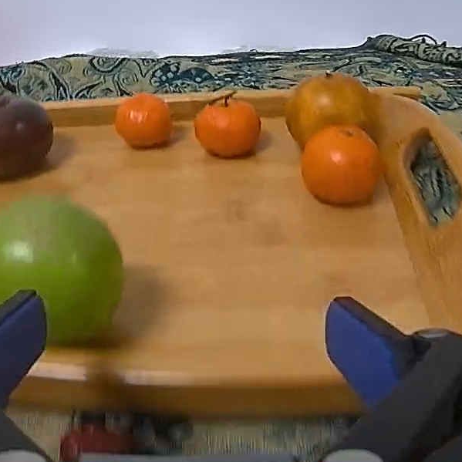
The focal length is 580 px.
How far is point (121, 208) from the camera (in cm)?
30.8
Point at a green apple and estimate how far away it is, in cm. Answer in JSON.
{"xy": [50, 247], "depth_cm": 19.1}
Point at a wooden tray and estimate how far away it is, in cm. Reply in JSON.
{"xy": [234, 261], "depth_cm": 25.7}
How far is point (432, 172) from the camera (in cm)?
31.5
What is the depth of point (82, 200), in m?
0.319
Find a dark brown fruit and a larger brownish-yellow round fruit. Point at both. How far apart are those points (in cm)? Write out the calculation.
Dark brown fruit: pixel (3, 135), depth ≈ 33.4 cm
Larger brownish-yellow round fruit: pixel (325, 100), depth ≈ 31.4 cm
Offset across the image ≈ 18.9 cm
Depth offset = 33.4 − 31.4 = 2.0 cm
Total distance = √(offset across the image² + depth offset²) = √(18.9² + 2.0²) = 19.0 cm
